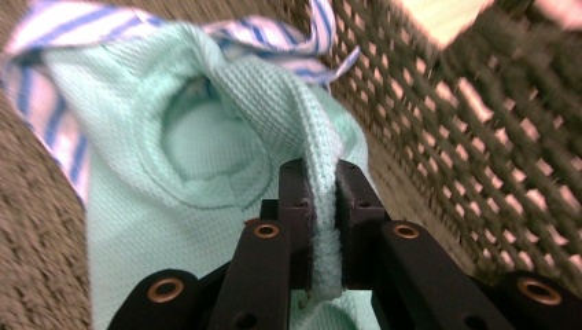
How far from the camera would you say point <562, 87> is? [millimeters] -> I'd estimate 86 millimeters.
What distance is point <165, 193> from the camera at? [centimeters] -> Close to 12.2 centimeters.
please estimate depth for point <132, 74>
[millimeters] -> The camera is 128 millimeters from point <132, 74>.
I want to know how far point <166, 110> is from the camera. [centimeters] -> The camera is 13.7 centimeters from point <166, 110>.
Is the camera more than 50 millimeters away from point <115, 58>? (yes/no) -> yes
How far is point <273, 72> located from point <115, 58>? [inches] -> About 2.8 inches.
